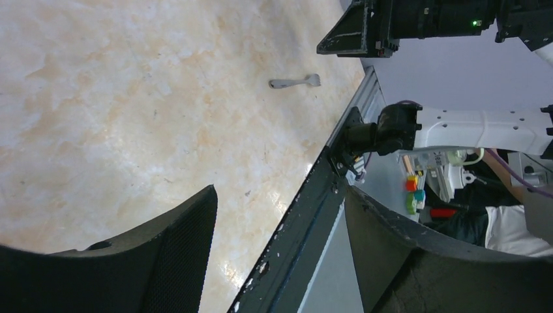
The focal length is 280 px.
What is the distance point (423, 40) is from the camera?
715 mm

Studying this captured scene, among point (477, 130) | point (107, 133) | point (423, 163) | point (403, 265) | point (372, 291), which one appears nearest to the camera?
point (403, 265)

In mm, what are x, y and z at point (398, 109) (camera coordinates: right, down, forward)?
(220, -89, 527)

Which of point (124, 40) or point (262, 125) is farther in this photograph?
point (262, 125)

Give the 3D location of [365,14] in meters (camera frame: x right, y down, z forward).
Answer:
(0.109, -0.183, 0.360)

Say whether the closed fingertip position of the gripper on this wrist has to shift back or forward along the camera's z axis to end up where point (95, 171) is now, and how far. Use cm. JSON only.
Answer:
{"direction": "forward", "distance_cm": 9.2}

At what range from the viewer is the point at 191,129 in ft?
1.055

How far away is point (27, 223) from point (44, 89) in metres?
0.103

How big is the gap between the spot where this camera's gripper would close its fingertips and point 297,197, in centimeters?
32.5

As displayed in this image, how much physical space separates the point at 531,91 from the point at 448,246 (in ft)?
2.778

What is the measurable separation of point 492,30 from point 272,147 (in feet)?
1.975

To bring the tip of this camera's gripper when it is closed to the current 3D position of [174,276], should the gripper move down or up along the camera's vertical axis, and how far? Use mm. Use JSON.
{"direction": "down", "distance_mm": 19}

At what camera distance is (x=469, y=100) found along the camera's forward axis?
755mm

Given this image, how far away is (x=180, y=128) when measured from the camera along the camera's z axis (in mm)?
311

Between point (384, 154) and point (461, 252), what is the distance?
0.521m

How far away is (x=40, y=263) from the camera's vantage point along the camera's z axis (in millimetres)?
42

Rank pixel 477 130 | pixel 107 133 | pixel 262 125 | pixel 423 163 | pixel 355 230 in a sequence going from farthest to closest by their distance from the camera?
pixel 423 163
pixel 477 130
pixel 262 125
pixel 107 133
pixel 355 230

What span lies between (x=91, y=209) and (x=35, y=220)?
0.037 meters

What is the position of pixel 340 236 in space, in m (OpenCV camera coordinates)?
(0.117, 0.159, 0.560)

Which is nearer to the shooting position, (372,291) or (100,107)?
(372,291)

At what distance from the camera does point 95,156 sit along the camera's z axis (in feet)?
0.796

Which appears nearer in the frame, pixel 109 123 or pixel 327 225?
pixel 109 123

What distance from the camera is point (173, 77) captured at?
310 mm

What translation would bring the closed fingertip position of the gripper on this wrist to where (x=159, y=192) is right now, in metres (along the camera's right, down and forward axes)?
(-0.123, 0.017, 0.136)

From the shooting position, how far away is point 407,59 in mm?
763

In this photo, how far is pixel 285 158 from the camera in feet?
1.493

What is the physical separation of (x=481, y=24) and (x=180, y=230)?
0.401m
